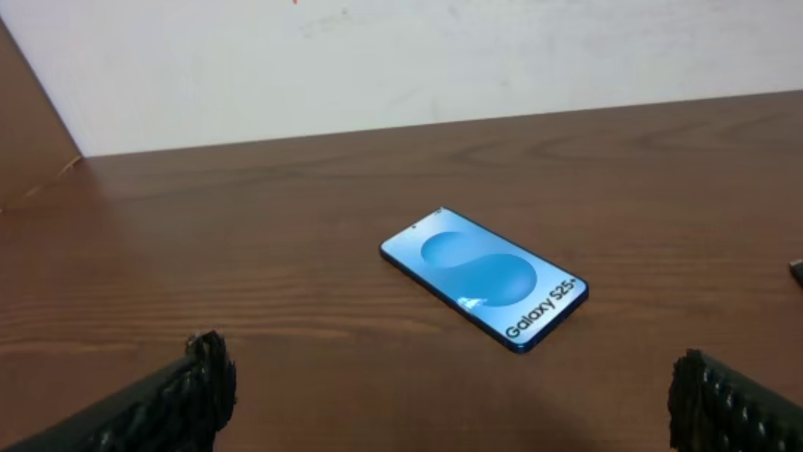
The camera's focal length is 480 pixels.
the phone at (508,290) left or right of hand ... Right
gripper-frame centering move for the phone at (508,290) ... 0.040m to the right, then 0.124m down
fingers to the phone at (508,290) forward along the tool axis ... 0.204m
